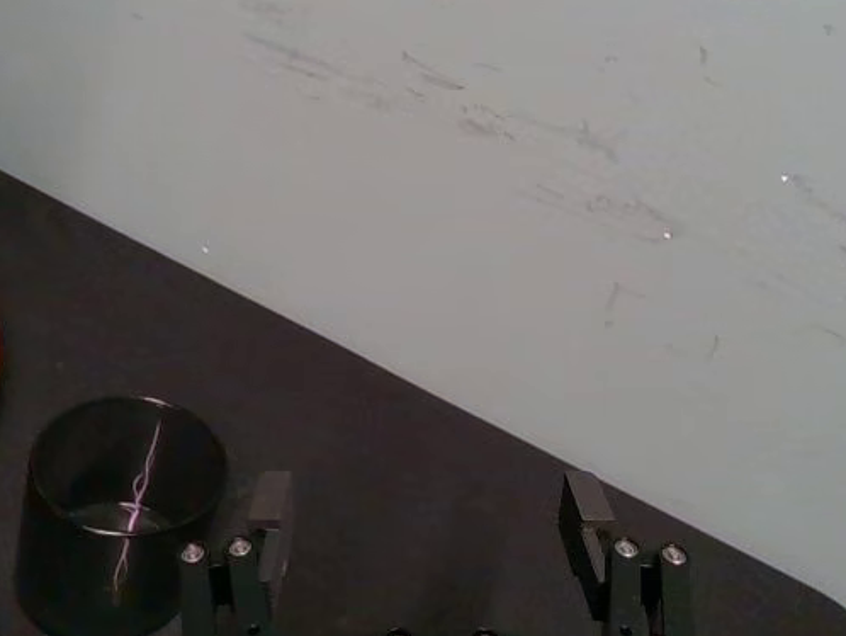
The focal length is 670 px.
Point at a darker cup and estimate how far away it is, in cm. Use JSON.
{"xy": [126, 475], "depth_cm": 27.0}
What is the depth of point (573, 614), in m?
0.32
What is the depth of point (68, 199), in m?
0.48
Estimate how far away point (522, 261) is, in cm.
39.8
